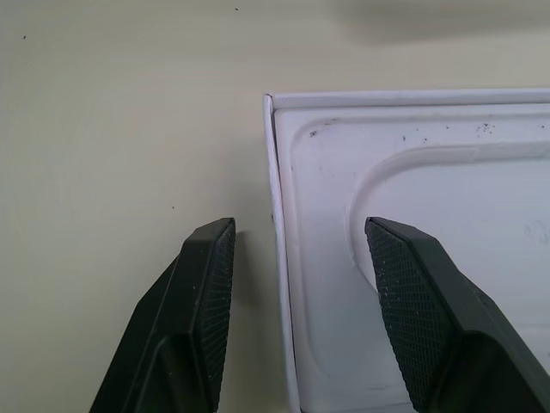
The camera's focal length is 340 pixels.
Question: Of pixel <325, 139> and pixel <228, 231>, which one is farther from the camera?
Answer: Pixel <325, 139>.

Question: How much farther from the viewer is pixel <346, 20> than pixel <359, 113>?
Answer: 1.5 inches.

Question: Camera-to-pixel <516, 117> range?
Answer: 4.8 inches.

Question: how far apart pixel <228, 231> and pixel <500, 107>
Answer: 4.3 inches.

